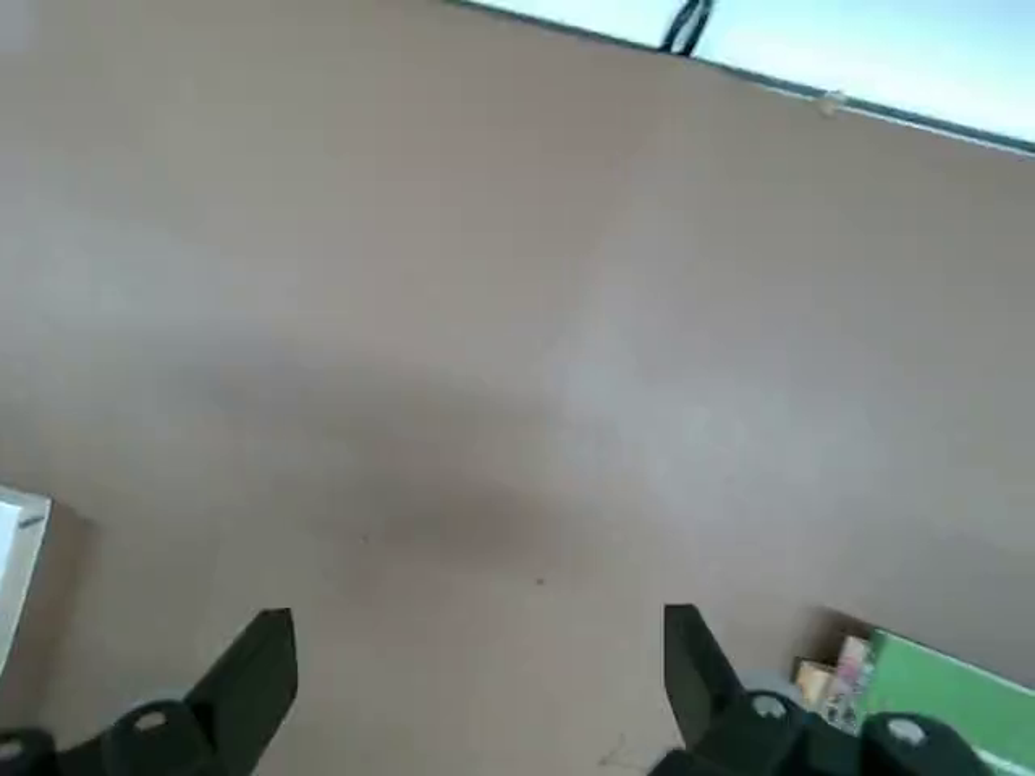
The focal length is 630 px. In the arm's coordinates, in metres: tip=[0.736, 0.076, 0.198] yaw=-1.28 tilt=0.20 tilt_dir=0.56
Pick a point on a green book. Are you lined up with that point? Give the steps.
Green book: pixel (990, 710)
Going straight down, the gripper lands at: (524, 515)
Offset right in the image ~ 0.220 m
Offset up in the image ~ -0.088 m
Image right, in the arm's axes = (cos(yaw), sin(yaw)) = (cos(-1.28), sin(-1.28)) = (0.287, -0.958)
Image up, in the arm's axes = (-sin(yaw), cos(yaw)) = (0.958, 0.287)
Move = offset right * image right + offset up * image up = 0.220 * (0.287, -0.958) + (-0.088) * (0.958, 0.287) = (-0.021, -0.236) m
Goal = tip + move = (0.736, 0.076) + (-0.021, -0.236) = (0.715, -0.160) m
Length of the move = sqrt((-0.021)**2 + (-0.236)**2) = 0.237 m
Lined up (within 0.02 m)? 0.237 >= 0.02, so no
